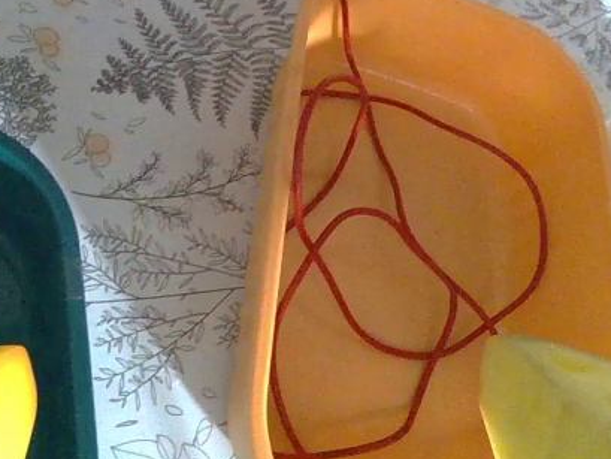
Operator: Tell me if the teal bin at 48,293 is further right than the fingers.
A. Yes
B. No
Robot: B
Operator: How far left or right of the fingertips is the orange tub at 278,248?
Robot: Right: 0.4 inches
Operator: From the fingertips, how far forward (along the gripper axis) is the teal bin at 48,293?
A. 3.5 inches
B. 5.2 inches
Robot: A
Operator: Advance the TCP 7.9 inches along its approach direction: would it remain short of the orange tub at 278,248?
A. Yes
B. No
Robot: B
